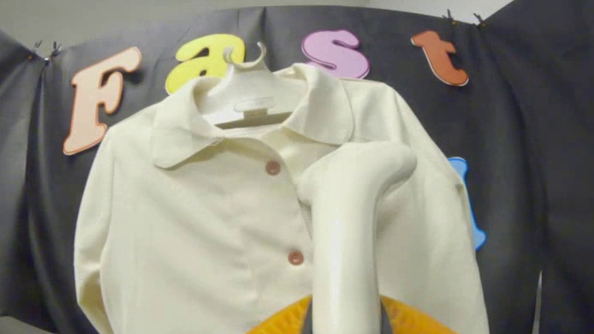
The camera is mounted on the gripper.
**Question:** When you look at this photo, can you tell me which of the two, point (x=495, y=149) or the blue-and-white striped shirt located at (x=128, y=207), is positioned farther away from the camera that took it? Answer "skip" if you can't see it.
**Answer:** skip

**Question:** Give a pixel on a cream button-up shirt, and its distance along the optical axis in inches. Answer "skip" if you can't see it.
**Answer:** (x=197, y=232), 9.8 inches

